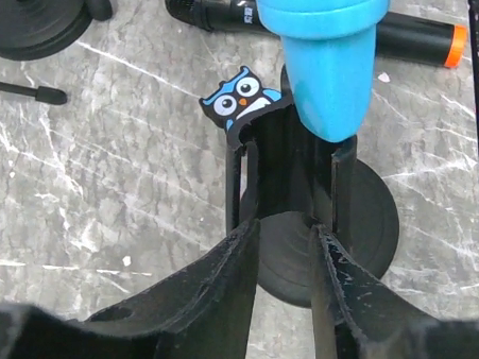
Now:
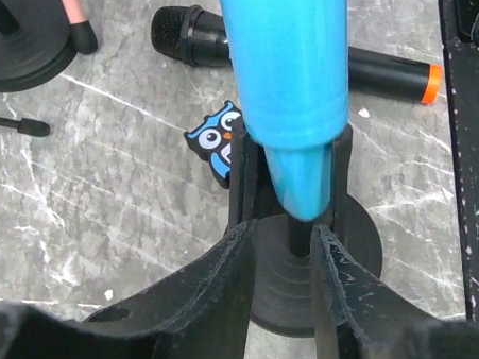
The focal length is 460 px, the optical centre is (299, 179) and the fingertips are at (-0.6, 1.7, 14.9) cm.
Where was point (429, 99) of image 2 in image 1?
[453, 62]
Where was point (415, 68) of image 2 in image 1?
[439, 29]
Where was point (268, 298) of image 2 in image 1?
[281, 271]
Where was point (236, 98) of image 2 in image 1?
[252, 63]
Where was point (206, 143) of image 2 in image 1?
[221, 110]
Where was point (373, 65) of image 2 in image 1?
[394, 27]
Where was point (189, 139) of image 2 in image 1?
[205, 106]
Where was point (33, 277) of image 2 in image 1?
[54, 243]
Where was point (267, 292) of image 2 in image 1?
[280, 264]
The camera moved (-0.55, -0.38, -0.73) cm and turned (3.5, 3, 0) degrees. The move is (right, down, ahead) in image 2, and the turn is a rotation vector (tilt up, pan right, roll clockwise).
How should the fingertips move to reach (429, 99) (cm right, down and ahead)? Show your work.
Match in image 1: (453, 62)
Lens distortion: small
With the camera's turn undone = (453, 62) rotated by (-3.5, -3, 0) degrees = (425, 93)
Parallax in y = 93 − 99 = -6 px, too small to triangulate
Depth by eye ≈ 37.8 cm
Right of the camera = (x − centre x) × depth / focal length = (429 − 299) × 37.8 / 460 = 10.7 cm
Down from the camera = (y − centre y) × depth / focal length = (99 − 179) × 37.8 / 460 = -6.6 cm
From the fingertips = (right, down, depth) − fingertips = (10.7, -6.6, 37.8) − (-0.6, 1.7, 14.9) = (11.3, -8.3, 22.9) cm
Between the fingers? no
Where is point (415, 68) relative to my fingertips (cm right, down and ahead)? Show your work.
Match in image 1: (439, 29)
Lens distortion: small
With the camera's turn undone = (439, 29) rotated by (-3.5, -3, 0) degrees = (411, 61)
Parallax in y = 61 − 68 = -7 px, too small to triangulate
Depth by eye ≈ 37.4 cm
Right of the camera = (x − centre x) × depth / focal length = (415 − 299) × 37.4 / 460 = 9.4 cm
Down from the camera = (y − centre y) × depth / focal length = (68 − 179) × 37.4 / 460 = -9.0 cm
From the fingertips = (right, down, depth) − fingertips = (9.4, -9.0, 37.4) − (-0.6, 1.7, 14.9) = (10.0, -10.7, 22.5) cm
Between the fingers? no
